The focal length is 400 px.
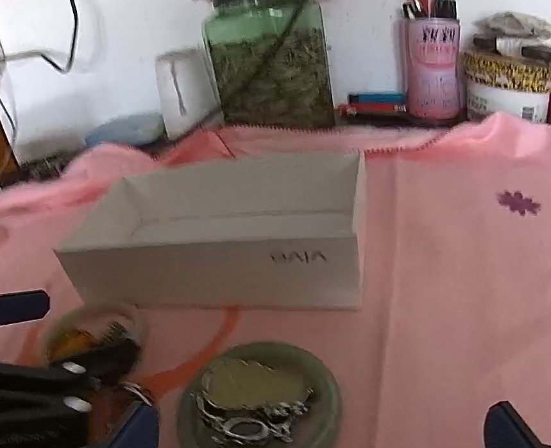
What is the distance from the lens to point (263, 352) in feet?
0.563

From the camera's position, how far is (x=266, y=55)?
1.122ft

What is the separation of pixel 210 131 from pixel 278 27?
11.8 cm

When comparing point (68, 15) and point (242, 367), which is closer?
point (242, 367)

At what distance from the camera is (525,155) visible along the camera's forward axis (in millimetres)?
305

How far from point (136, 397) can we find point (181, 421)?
0.027 metres

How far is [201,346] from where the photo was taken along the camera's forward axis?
0.642 ft

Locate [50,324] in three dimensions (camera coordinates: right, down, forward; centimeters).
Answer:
(-15.6, 6.1, 23.3)

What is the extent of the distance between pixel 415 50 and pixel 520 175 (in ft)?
0.602

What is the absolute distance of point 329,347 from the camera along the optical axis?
178mm

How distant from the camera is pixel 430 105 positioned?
404mm

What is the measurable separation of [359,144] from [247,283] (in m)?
0.196

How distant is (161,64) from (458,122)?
357mm

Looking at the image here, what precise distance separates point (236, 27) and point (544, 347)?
35.6 centimetres

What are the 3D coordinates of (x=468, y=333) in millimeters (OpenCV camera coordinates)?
(92, 50, 166)

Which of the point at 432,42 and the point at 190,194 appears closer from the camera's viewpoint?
the point at 190,194

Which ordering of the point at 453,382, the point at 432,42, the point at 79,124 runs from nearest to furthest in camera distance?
1. the point at 453,382
2. the point at 432,42
3. the point at 79,124

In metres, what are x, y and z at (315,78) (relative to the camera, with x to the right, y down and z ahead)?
(0.035, -0.141, 0.361)

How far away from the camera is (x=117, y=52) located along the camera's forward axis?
0.522 m

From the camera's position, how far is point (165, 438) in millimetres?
152

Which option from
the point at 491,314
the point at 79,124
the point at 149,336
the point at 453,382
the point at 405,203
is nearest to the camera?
the point at 453,382

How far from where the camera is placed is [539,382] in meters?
0.134
